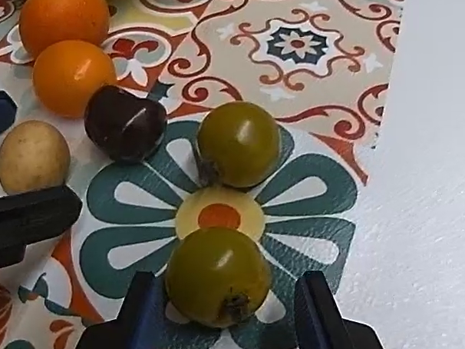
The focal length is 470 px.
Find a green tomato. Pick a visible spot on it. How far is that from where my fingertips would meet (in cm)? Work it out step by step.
Where the fingertips would meet: pixel (232, 287), depth ≈ 12.9 cm
Green tomato: pixel (216, 275), depth ≈ 11.6 cm
Forward = object depth − fingertip depth = 11.6 − 12.9 = -1.3 cm
Right of the fingertips ≈ -0.4 cm
Down from the fingertips ≈ -0.7 cm
Distance = √(forward² + right² + down²) = √((-1.3)² + (-0.4)² + (-0.7)²) = 1.5 cm
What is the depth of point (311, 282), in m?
0.104
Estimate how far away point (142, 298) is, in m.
0.104
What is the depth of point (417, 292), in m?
0.134
